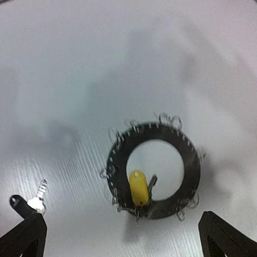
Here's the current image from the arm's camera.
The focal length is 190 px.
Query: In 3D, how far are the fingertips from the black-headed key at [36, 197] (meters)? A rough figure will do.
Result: Roughly 0.20 m.
